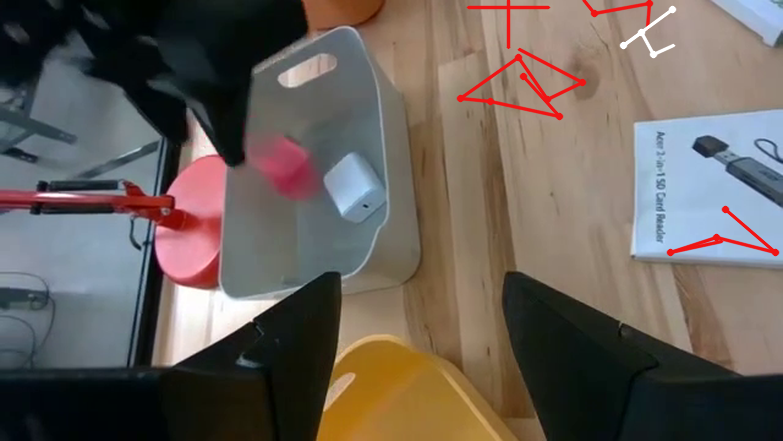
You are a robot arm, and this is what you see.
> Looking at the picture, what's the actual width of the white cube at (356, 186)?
4.2 cm
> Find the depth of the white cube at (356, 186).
32.7 cm
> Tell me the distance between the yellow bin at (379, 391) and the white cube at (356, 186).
15.7 cm
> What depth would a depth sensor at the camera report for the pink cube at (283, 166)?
38.3 cm
